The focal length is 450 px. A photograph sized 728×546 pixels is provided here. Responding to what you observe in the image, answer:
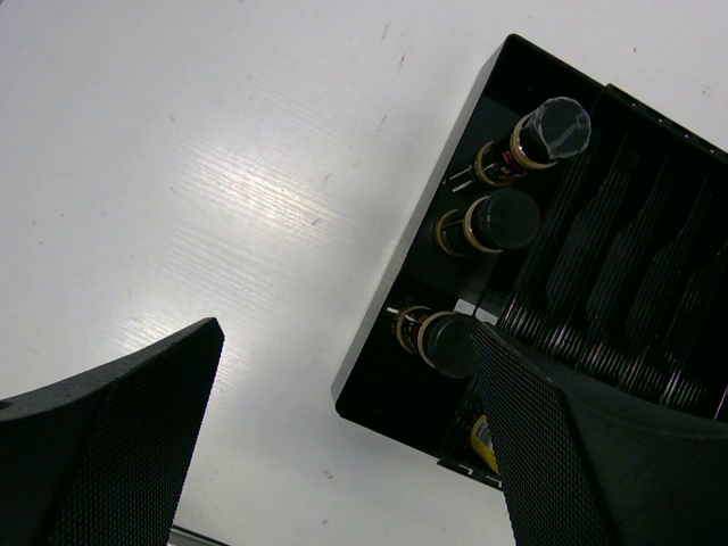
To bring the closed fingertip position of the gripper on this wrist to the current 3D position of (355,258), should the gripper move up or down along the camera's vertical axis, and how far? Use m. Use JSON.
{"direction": "up", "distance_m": 0.032}

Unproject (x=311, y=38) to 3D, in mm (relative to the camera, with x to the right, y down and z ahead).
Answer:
(-43, -198, 368)

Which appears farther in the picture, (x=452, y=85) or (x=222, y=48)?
(x=452, y=85)

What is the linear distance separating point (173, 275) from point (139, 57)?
0.176 metres

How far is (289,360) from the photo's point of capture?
0.367 metres

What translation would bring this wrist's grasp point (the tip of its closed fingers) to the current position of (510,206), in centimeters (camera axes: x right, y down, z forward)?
(9.9, -6.2, 13.2)

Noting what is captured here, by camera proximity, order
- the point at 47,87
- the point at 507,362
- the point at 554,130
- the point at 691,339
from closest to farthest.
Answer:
1. the point at 507,362
2. the point at 554,130
3. the point at 47,87
4. the point at 691,339

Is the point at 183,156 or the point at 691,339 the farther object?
the point at 691,339

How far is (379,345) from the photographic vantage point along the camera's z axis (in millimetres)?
374

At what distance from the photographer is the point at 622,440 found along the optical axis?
0.209 feet

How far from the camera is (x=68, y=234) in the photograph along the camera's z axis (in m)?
0.344

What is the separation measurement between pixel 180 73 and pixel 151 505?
1.132 feet

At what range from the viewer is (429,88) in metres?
0.382

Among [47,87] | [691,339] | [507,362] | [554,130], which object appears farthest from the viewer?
[691,339]

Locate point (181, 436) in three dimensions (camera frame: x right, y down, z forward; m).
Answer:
(-0.049, 0.044, 0.120)

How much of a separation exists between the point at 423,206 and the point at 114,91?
264 mm

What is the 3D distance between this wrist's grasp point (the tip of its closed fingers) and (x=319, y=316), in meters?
0.223

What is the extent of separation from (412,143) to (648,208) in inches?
8.77

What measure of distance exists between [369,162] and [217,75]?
141 millimetres

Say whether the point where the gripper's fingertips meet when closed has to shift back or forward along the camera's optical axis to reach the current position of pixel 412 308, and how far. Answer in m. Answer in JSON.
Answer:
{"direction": "forward", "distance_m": 0.222}

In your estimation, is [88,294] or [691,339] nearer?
[88,294]

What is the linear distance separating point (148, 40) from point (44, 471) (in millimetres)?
376

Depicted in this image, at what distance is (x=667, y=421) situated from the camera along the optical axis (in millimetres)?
69

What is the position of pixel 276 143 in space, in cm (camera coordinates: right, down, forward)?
(-7.0, -10.8, 36.5)

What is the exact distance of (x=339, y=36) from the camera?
371 millimetres

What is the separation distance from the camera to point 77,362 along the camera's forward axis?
345mm

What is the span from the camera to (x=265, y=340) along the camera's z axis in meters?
0.364
